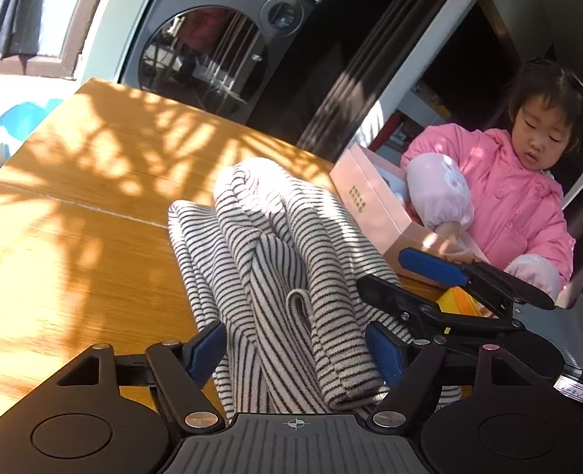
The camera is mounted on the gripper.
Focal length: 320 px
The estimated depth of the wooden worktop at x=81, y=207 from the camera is 19.5 cm.
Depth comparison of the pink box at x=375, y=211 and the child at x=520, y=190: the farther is the child.
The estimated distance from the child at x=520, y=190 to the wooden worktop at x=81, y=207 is 65.1 cm.
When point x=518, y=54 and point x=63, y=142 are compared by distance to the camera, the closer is point x=63, y=142.
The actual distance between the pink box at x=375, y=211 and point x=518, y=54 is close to 370.7 cm.
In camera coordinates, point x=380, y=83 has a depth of 127.7 cm.
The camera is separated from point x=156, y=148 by 29.9 cm.
